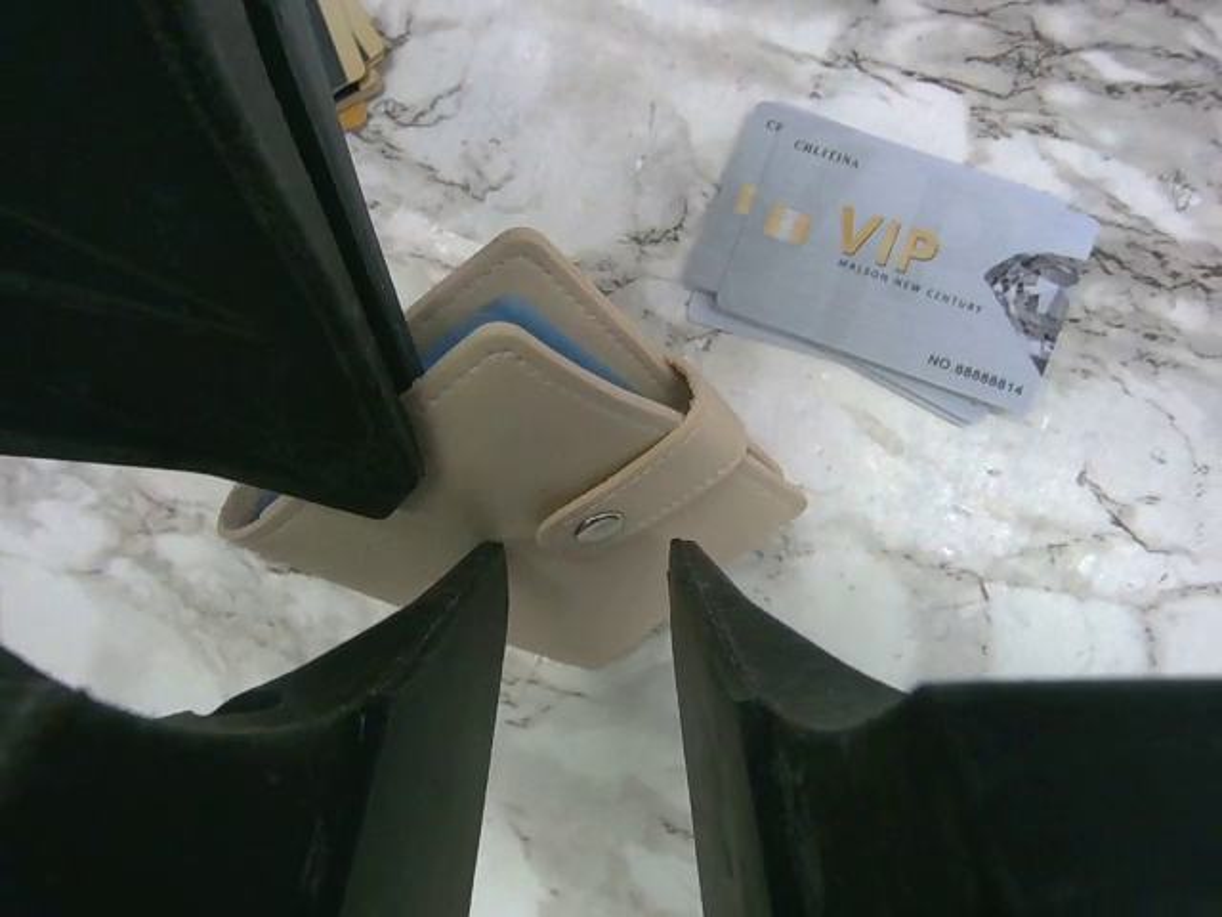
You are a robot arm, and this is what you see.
Prompt: Estimate the actual length of the silver VIP card @ <892, 256>. Report lengths in cm. Number only.
Response: 8.7

Prompt: What's the camera's distance to the card holder @ <558, 463> in cm? Number only.
Response: 12.7

Prompt: Based on this photo, what's the distance between the card holder @ <558, 463> and the silver VIP card @ <892, 256> in cm? Number only.
Response: 12.1

Prompt: I'm curious how wide the silver VIP card @ <892, 256> is. Report lengths in cm. Number only.
Response: 5.6

Prompt: Camera distance of the silver VIP card @ <892, 256> in cm? Number only.
Response: 19.6

